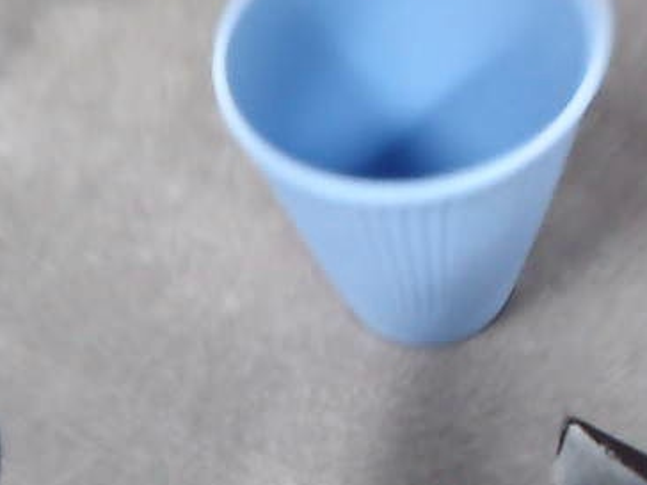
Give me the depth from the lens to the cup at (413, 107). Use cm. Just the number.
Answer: 23
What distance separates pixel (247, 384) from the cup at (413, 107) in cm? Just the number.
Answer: 10
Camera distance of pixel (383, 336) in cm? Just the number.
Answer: 25
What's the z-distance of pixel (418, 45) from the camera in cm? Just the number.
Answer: 21
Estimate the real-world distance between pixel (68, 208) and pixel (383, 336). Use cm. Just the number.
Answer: 13
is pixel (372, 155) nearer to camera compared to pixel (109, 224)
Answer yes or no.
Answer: Yes
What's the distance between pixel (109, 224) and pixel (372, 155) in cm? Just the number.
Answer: 11
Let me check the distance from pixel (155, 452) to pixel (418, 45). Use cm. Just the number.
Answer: 14
